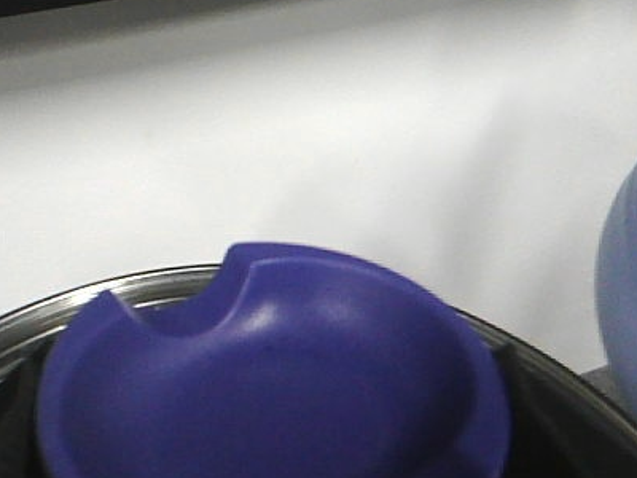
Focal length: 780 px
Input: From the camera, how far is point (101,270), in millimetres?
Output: 378
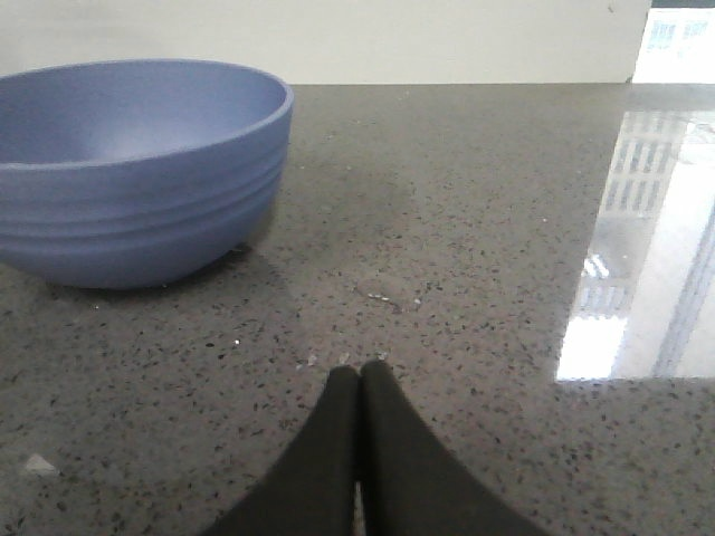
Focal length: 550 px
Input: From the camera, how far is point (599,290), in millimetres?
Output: 241
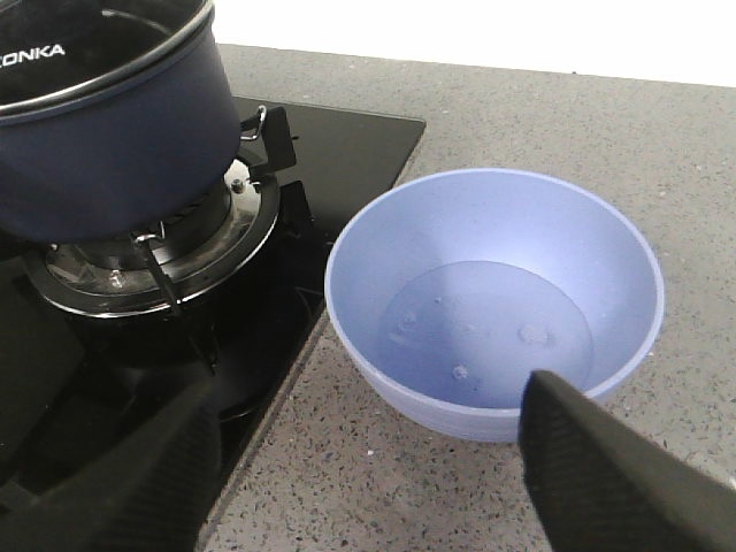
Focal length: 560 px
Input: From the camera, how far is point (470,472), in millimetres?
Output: 265
